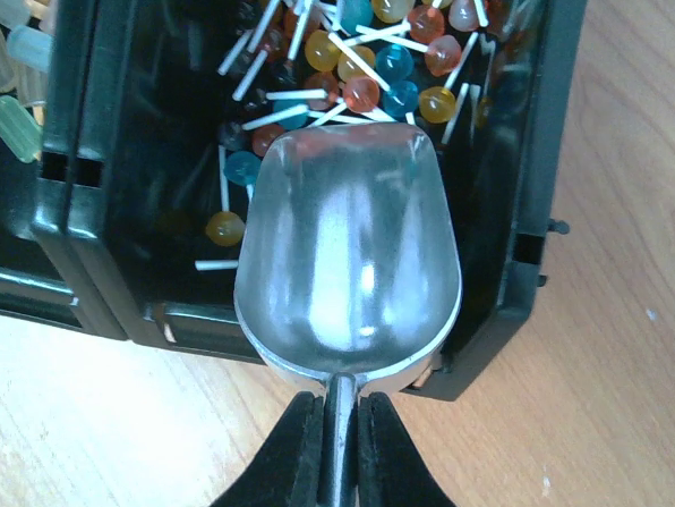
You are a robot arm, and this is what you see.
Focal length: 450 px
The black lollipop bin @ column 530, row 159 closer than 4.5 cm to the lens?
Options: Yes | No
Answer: No
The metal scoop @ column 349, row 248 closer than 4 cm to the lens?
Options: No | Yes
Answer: No
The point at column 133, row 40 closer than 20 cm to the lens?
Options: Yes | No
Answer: Yes
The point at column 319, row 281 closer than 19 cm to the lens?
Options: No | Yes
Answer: Yes
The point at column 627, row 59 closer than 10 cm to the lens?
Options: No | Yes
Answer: No
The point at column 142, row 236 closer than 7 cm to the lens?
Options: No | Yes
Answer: No
